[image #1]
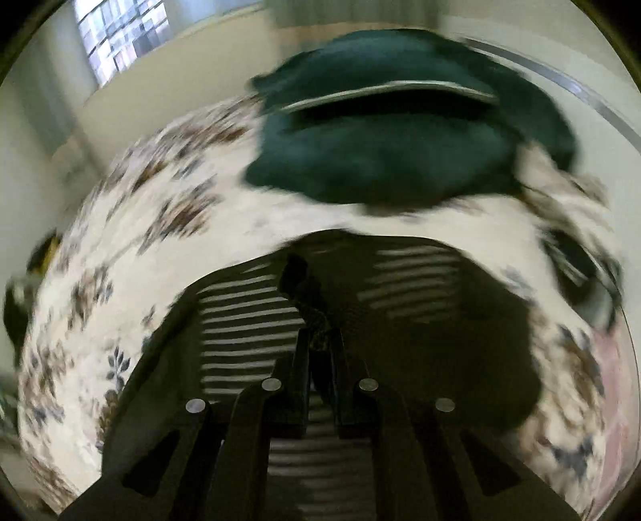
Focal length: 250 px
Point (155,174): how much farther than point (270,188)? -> 7.2 centimeters.
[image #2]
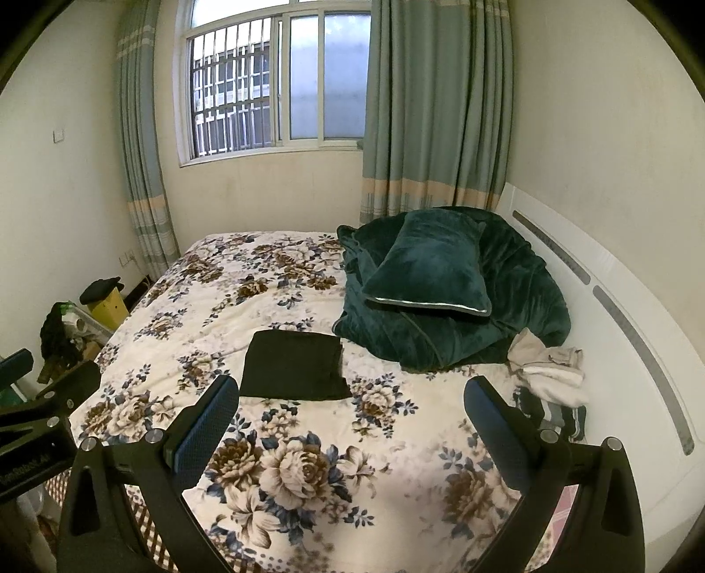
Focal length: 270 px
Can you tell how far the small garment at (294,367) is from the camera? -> 90.1 centimeters.
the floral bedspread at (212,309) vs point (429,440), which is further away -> The floral bedspread at (212,309).
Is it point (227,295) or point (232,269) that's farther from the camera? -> Point (232,269).
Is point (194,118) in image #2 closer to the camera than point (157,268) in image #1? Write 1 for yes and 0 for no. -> 0
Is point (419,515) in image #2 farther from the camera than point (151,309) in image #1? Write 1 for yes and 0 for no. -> 1
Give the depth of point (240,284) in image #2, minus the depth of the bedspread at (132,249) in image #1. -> 112.3 centimeters.
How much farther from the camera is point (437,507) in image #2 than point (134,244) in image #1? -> 28.3 centimeters.
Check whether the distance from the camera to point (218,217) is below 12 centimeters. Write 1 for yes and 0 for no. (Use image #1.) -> 0
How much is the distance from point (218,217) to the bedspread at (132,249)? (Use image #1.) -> 12.3 centimeters.
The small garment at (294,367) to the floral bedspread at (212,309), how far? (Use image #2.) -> 58.8 centimeters.
